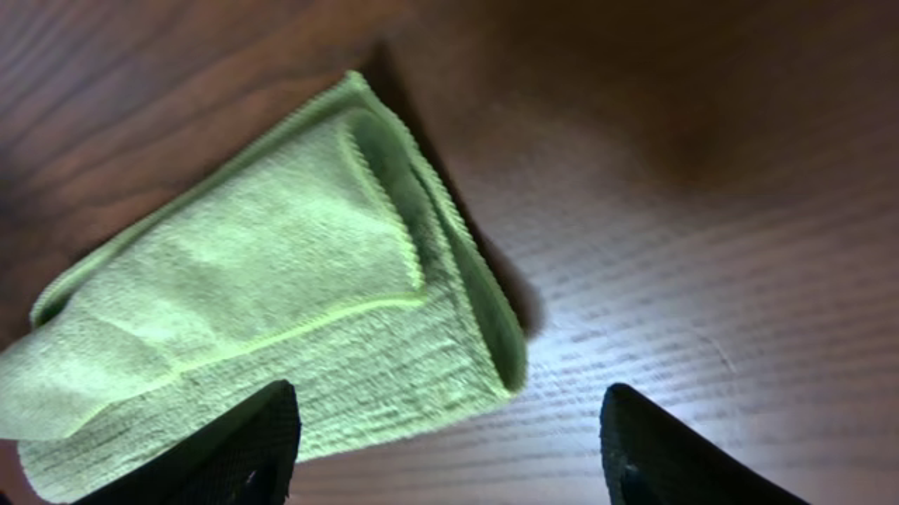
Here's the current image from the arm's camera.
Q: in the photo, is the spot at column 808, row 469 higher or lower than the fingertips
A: Lower
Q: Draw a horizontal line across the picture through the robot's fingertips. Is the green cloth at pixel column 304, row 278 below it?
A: No
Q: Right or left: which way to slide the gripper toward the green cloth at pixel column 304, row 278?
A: Left
